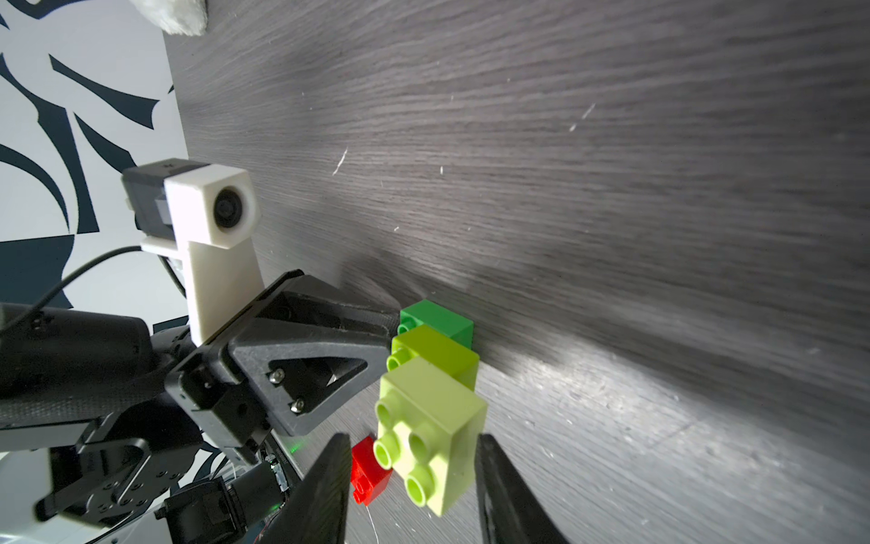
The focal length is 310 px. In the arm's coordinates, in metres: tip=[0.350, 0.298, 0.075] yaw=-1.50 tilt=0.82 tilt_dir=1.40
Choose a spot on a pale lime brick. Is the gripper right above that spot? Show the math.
Pale lime brick: at (433, 404)
Where the gripper would land: (427, 445)
Gap right in the picture ≈ -0.002 m
Gap up in the picture ≈ 0.010 m
Picture right, in the arm's axes = (cos(yaw), sin(yaw)) = (cos(-1.50), sin(-1.50)) = (0.071, -0.997)
Picture up, in the arm's axes = (-sin(yaw), cos(yaw)) = (0.997, 0.071)
Move = gap right * picture right + gap up * picture up = -0.002 * (0.071, -0.997) + 0.010 * (0.997, 0.071) = (0.010, 0.003) m
New position = tip + move = (0.350, 0.298) + (0.010, 0.003) = (0.360, 0.301) m
Distance to move = sqrt(0.010^2 + 0.003^2) = 0.010 m
Lined up (within 0.02 m)? 0.010 < 0.02, so yes
